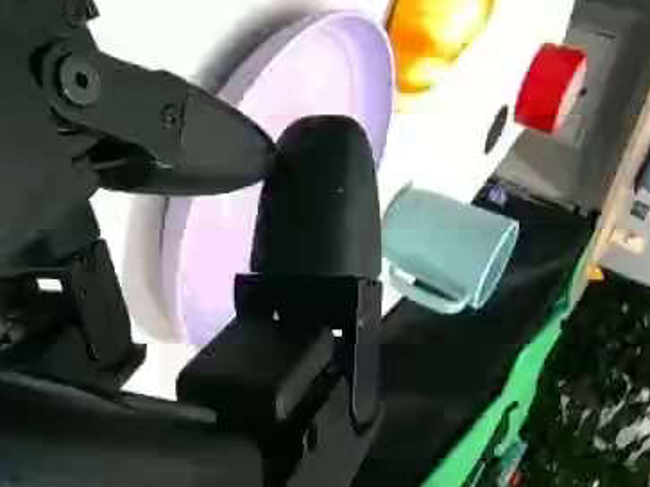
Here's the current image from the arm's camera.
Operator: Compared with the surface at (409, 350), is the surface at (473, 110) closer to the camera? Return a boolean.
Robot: true
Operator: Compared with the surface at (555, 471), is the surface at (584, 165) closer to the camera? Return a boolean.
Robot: true
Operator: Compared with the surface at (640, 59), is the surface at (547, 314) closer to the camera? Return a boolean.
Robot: true
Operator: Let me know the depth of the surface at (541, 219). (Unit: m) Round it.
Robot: 1.2 m
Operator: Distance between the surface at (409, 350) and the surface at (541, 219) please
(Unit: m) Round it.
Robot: 0.4 m
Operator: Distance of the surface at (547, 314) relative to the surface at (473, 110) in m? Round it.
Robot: 0.6 m
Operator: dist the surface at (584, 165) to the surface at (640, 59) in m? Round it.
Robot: 0.4 m
